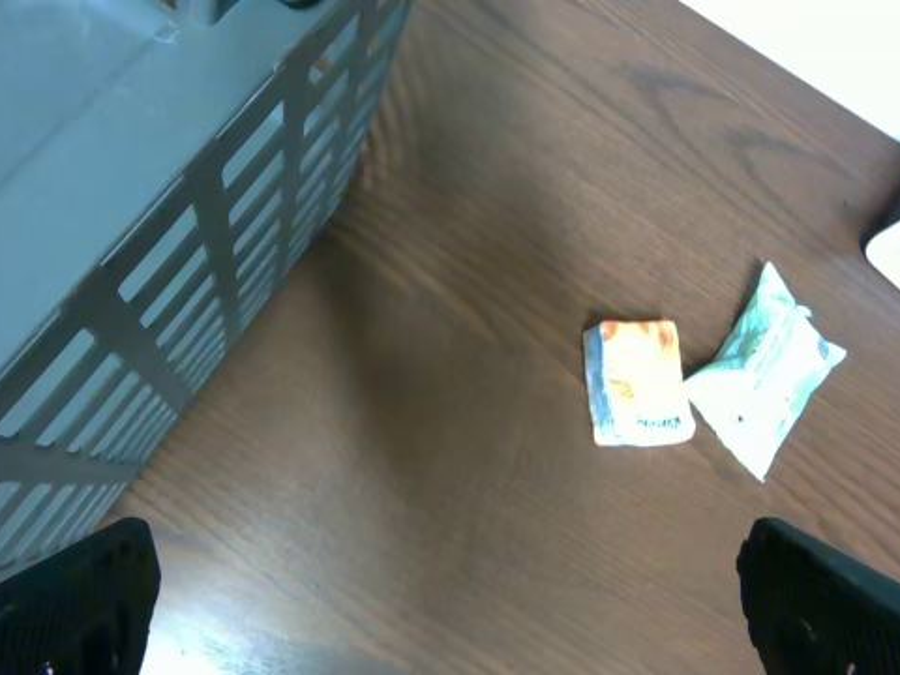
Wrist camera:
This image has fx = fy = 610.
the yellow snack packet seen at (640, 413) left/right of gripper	Right.
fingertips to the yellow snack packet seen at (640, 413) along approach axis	23.5 centimeters.
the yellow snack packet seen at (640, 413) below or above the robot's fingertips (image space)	Above.
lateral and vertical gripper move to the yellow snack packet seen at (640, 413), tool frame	Right 11.7 centimeters, then down 12.7 centimeters.
